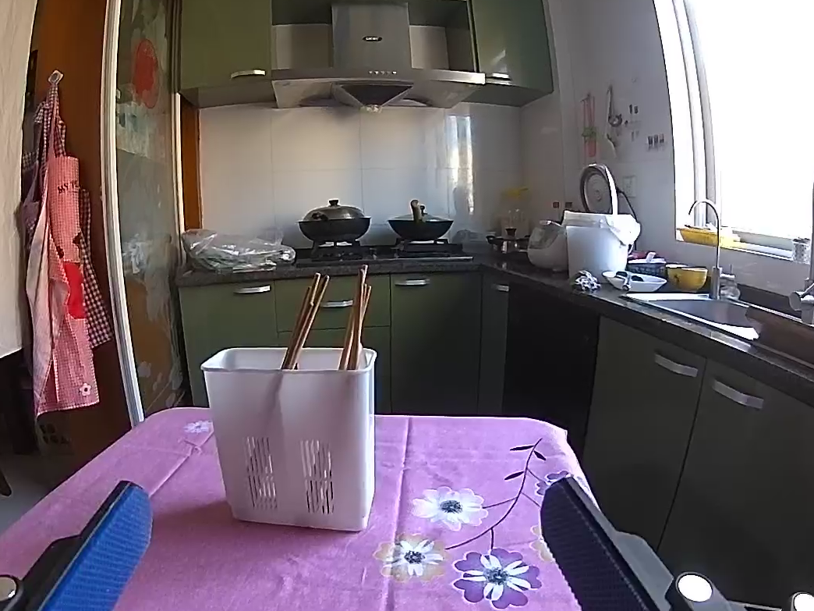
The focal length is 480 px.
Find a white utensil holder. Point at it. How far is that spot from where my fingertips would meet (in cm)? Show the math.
Where the fingertips would meet: pixel (344, 488), depth ≈ 12.9 cm
White utensil holder: pixel (295, 437), depth ≈ 39.5 cm
Ahead = object depth - fingertip depth = 39.5 - 12.9 = 26.6 cm
Right of the fingertips ≈ -3.9 cm
Down from the fingertips ≈ 3.1 cm
Distance = √(ahead² + right² + down²) = √(26.6² + (-3.9)² + 3.1²) = 27.1 cm
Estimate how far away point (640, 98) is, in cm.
139.4
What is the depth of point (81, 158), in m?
1.229
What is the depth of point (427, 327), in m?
2.005
